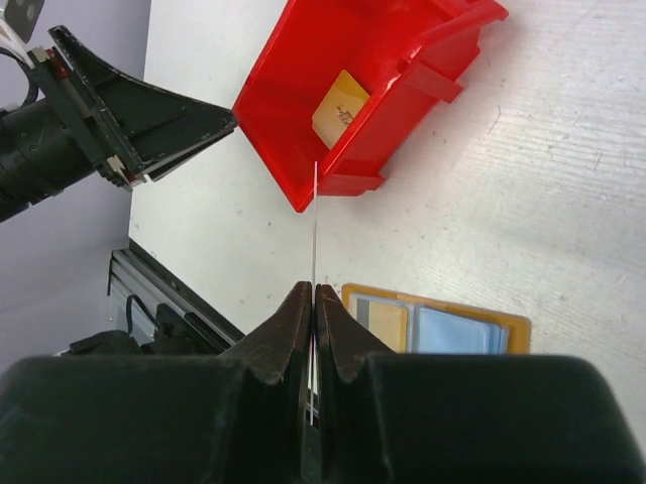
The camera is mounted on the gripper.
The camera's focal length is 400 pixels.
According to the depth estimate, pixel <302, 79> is 0.33 m from the camera.
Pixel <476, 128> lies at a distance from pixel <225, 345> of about 0.39 m.
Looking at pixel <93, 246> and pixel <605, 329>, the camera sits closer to pixel <605, 329>.
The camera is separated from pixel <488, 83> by 0.27 m.
